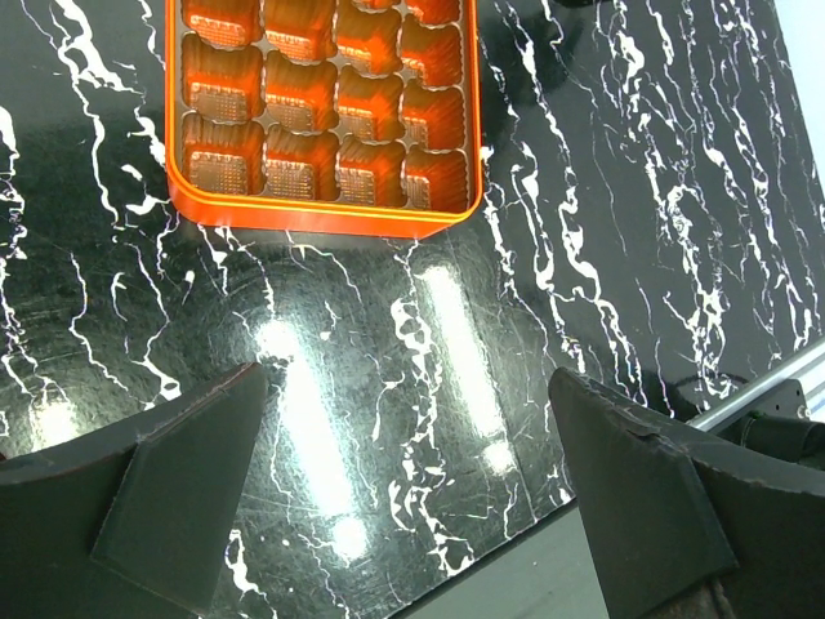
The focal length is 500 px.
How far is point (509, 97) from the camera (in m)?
0.407
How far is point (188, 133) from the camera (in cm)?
27.7
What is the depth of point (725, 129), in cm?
52.3
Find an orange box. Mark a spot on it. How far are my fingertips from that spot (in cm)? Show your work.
Where the fingertips would meet: pixel (407, 379), depth ~ 14.9 cm
Orange box: pixel (322, 115), depth ~ 32.2 cm
Ahead = object depth - fingertip depth = 32.2 - 14.9 = 17.3 cm
Right of the fingertips ~ -5.7 cm
Down from the fingertips ~ -14.7 cm
Distance = sqrt(ahead**2 + right**2 + down**2) = sqrt(17.3**2 + (-5.7)**2 + (-14.7)**2) = 23.4 cm
